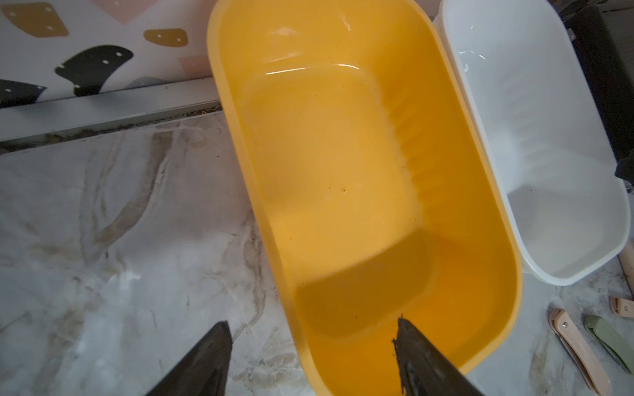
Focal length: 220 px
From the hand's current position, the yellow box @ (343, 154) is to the right.
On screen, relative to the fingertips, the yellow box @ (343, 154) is higher.
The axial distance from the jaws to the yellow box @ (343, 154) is 13.0 cm.
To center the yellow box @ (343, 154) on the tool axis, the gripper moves 2.6 cm right and 3.8 cm up.
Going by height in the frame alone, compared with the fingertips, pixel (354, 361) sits lower.
